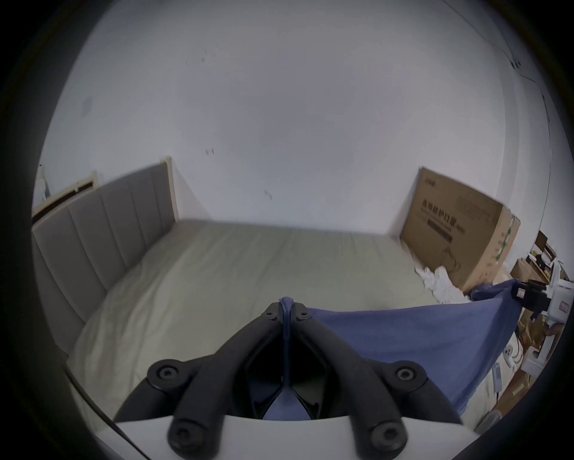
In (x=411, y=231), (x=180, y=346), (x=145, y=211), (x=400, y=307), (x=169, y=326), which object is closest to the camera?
(x=180, y=346)

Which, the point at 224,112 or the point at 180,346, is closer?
the point at 180,346

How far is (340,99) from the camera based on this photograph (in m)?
0.670

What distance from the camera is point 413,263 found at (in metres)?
0.773

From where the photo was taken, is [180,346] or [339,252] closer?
[180,346]

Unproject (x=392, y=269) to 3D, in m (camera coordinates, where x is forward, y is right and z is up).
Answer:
(0.723, 0.521, -0.195)

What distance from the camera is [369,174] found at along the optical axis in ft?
2.820

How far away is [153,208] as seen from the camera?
683 mm

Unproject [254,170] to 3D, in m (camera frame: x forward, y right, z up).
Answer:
(0.859, -0.174, 0.321)

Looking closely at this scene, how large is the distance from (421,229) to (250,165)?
1077 mm

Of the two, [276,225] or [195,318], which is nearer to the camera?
[195,318]

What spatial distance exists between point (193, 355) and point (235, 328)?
0.479 feet

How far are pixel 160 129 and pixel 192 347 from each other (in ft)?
3.639

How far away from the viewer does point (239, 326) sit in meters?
0.430

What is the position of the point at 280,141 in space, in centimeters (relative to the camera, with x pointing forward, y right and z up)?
(78.8, -3.4, 45.6)

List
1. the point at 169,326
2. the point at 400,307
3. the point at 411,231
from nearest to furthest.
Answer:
the point at 169,326 → the point at 400,307 → the point at 411,231

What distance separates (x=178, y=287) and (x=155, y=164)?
81.2cm

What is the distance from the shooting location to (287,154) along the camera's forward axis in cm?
82.0

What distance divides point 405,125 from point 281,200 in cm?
87.8

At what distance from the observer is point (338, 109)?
698mm

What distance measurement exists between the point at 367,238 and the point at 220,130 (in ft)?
3.486

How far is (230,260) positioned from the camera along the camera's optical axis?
69.6 cm

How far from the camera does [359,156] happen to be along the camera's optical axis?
2.669 ft
